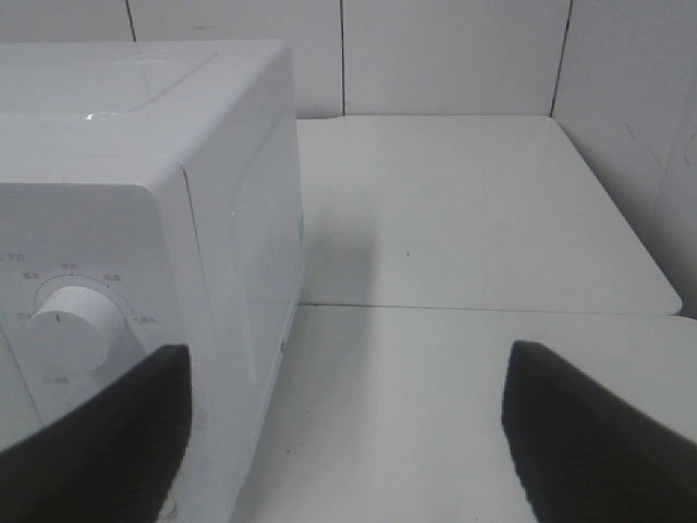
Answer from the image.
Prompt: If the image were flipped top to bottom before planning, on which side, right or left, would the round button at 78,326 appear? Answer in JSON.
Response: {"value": "left"}

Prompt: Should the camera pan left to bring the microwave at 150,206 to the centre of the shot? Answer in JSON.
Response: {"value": "yes"}

